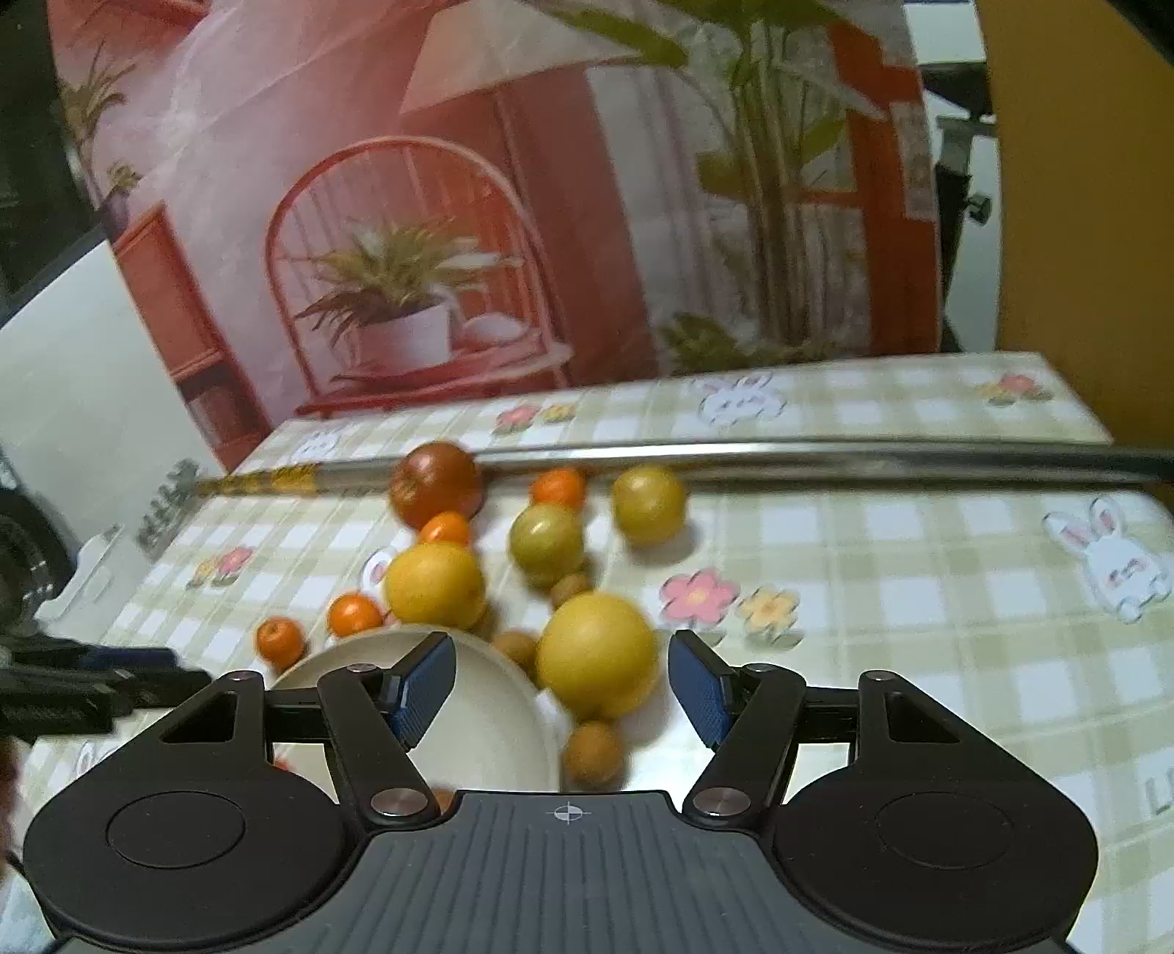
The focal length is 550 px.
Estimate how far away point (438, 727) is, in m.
0.260
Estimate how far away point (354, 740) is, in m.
0.071
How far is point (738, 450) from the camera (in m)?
0.334
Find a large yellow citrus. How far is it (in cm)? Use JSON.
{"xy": [596, 660], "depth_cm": 22.3}
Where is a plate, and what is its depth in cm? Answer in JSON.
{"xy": [486, 740], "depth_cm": 24.5}
